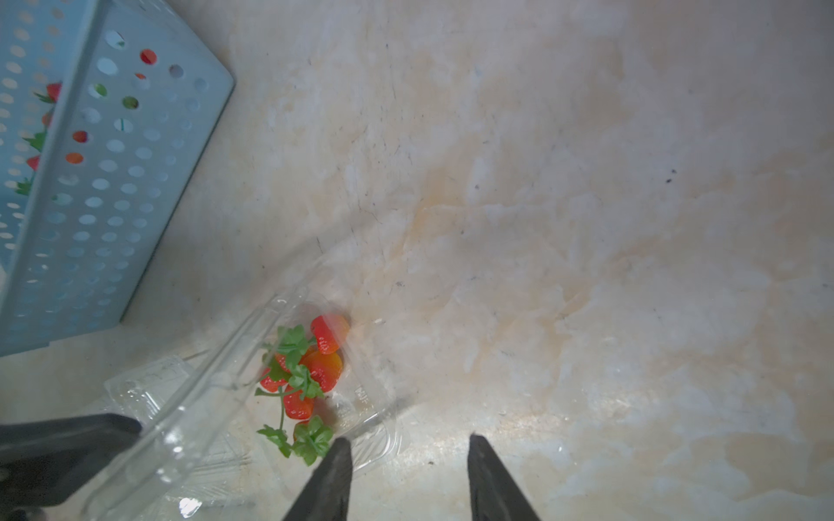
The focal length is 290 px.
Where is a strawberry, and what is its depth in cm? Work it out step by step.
Position in the image: (328, 326)
Edge pixels: (324, 315), (338, 348)
Size in the image = √((338 - 324)² + (348 - 315)²) = 36 px
Physical size ≈ 2.3 cm
Depth = focal length × physical size / size in the image = 290 × 2.3 / 36 = 18.5 cm
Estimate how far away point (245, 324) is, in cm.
23.0
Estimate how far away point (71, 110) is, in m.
0.163
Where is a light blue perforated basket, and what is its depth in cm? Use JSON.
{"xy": [146, 85], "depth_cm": 17.8}
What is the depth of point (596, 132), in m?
0.139
